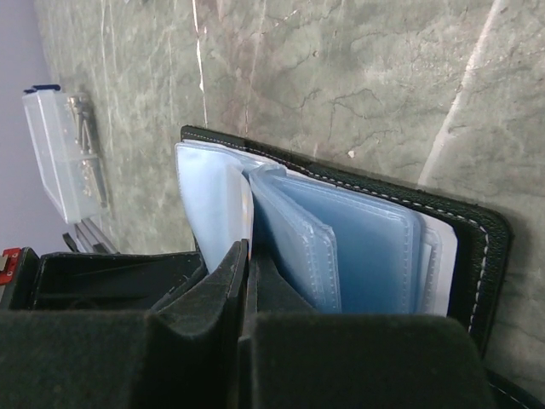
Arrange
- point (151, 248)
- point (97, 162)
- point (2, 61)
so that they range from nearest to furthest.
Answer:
point (151, 248) < point (97, 162) < point (2, 61)

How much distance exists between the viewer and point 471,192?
8.5 centimetres

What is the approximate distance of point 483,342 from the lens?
0.087 meters

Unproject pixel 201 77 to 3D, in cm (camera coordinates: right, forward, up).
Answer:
(-3.4, 17.4, 6.0)

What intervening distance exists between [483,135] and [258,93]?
0.084 metres

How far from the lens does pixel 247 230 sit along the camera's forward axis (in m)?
0.152

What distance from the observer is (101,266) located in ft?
0.638

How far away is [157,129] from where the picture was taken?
235mm

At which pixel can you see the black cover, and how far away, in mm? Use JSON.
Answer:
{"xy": [479, 247], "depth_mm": 83}

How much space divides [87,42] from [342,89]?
0.311 m

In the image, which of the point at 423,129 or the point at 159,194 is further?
the point at 159,194

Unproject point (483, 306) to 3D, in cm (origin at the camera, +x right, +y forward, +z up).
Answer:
(4.9, 8.6, -2.4)

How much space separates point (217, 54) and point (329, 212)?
0.293 feet

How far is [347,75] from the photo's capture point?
0.106 meters

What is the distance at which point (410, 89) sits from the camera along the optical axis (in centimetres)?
9.1

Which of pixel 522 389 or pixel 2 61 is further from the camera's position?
pixel 2 61

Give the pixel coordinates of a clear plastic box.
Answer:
(63, 153)

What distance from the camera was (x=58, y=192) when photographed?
40.7cm
